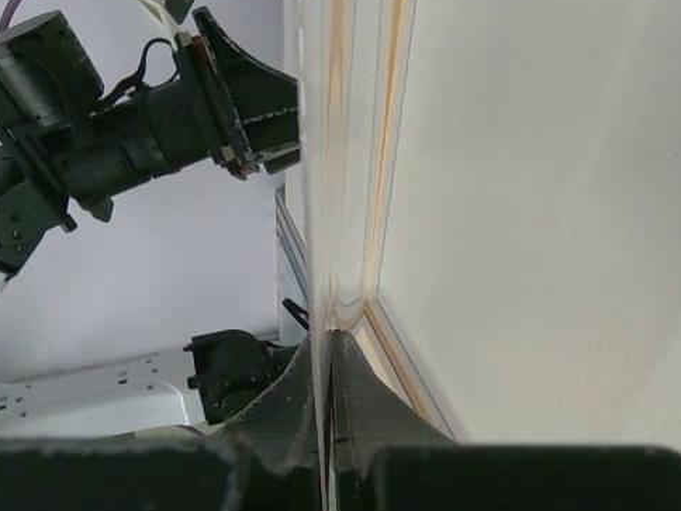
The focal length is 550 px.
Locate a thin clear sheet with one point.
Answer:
[332,147]

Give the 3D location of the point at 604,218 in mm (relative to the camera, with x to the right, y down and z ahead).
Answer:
(96, -13, 201)

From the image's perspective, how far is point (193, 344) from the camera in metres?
0.55

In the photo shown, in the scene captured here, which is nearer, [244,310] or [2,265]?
[2,265]

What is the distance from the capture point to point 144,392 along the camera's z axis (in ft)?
1.65

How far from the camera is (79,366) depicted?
87.8cm

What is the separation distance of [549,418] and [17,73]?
36.2cm

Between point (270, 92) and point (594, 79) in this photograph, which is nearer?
point (594, 79)

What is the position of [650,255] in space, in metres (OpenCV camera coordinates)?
(0.103, 0.000, 0.183)

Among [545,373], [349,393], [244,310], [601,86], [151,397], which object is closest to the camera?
[349,393]

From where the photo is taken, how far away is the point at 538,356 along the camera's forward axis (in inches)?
9.82

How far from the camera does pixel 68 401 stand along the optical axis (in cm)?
49.1

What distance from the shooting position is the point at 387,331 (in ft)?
1.40

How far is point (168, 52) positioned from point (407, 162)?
0.41 m

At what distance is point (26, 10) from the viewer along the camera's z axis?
581 mm

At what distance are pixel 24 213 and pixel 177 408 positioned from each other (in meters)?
0.22

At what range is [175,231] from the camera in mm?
791

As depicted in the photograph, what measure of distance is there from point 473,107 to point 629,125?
101mm
